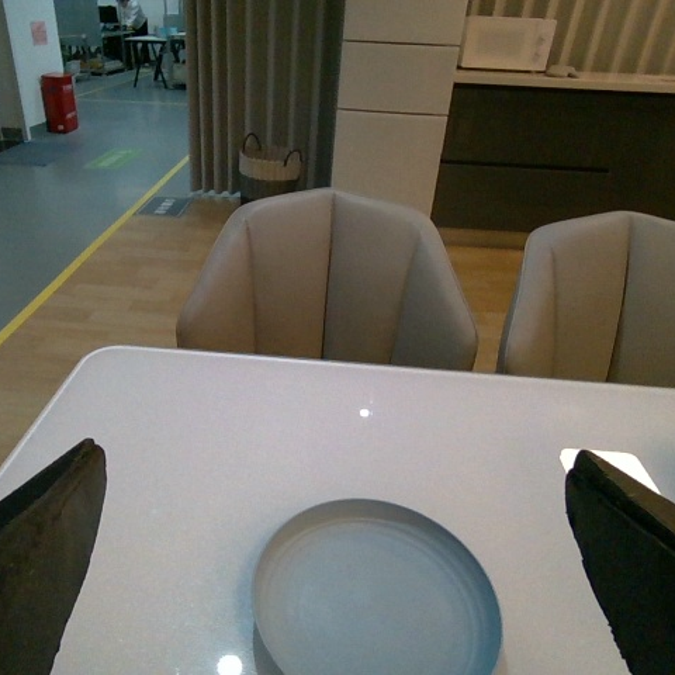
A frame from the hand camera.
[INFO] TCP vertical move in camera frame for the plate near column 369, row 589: down
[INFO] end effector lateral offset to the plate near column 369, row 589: right 65 mm
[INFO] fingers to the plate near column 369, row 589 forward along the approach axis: 225 mm
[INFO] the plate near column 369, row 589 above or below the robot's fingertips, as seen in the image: below
